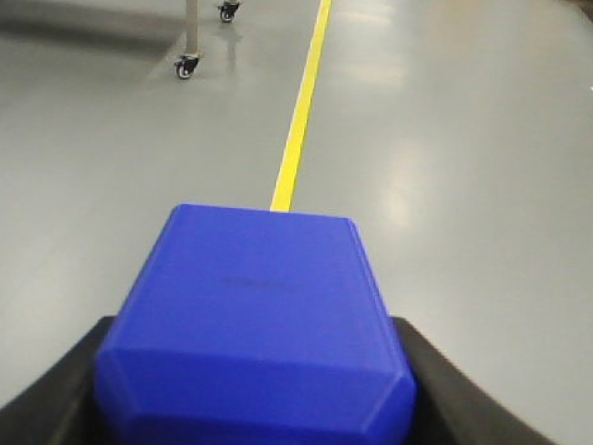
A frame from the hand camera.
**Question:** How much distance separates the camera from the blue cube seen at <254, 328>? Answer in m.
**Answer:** 0.10

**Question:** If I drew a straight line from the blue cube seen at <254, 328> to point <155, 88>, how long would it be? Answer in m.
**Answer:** 2.50

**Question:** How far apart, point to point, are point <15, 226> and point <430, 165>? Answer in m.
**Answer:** 1.33

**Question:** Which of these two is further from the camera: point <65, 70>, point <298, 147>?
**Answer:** point <65, 70>

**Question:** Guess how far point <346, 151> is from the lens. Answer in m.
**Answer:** 2.20

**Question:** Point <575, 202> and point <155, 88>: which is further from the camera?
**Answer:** point <155, 88>

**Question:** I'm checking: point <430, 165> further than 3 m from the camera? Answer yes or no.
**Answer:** No.

